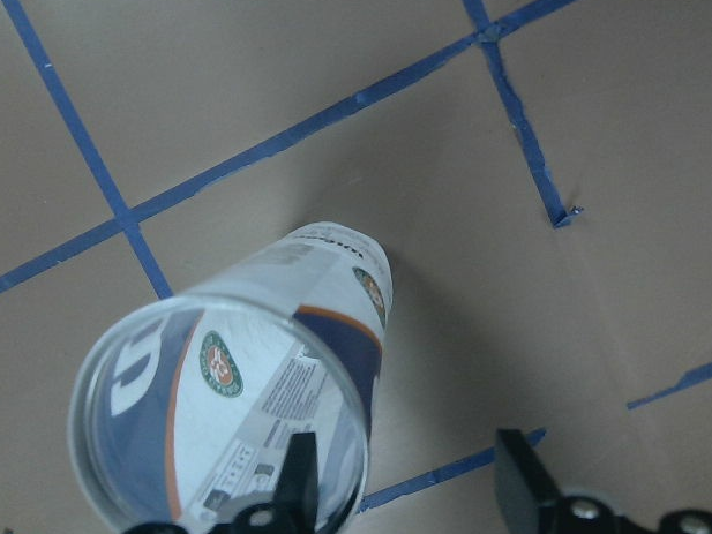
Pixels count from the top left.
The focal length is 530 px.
Prompt: Looking at this photo, what's the depth of the point at 39,114? Reply in plain English.
Response: 33.5 cm from the camera.

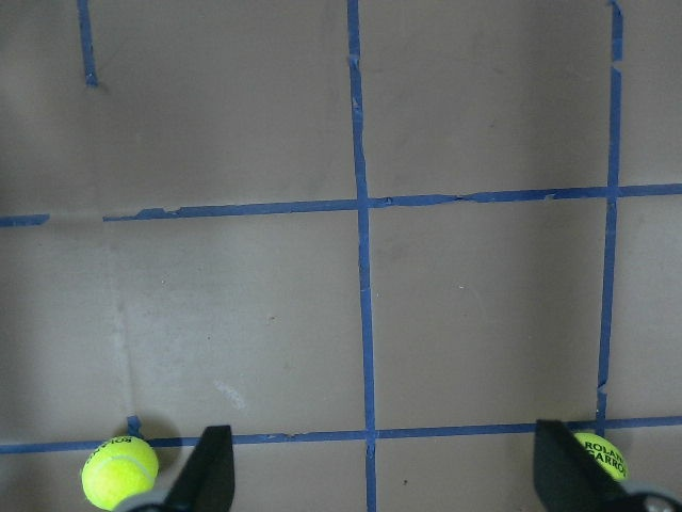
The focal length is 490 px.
Prompt: Looking at this photo, what's the depth of the point at 114,418? Reply in plain English.
Response: 50.9 cm from the camera.

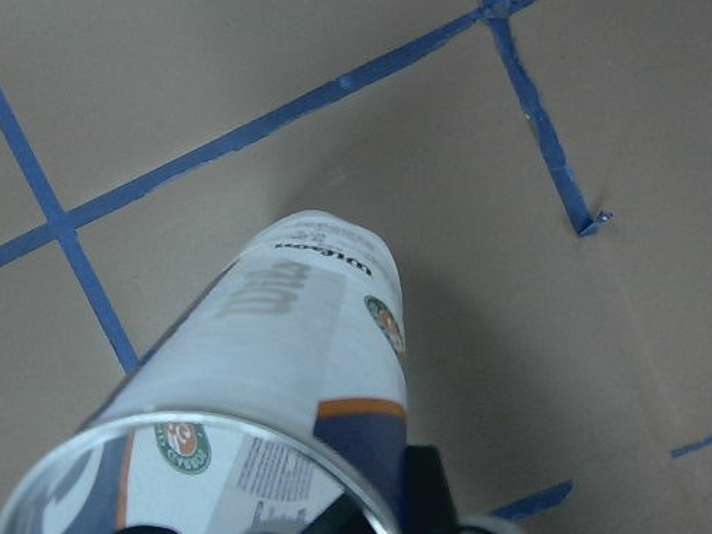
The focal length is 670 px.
Prompt: Looking at this photo, what's the depth of the point at 361,119? Reply in plain English.
Response: 33.0 cm from the camera.

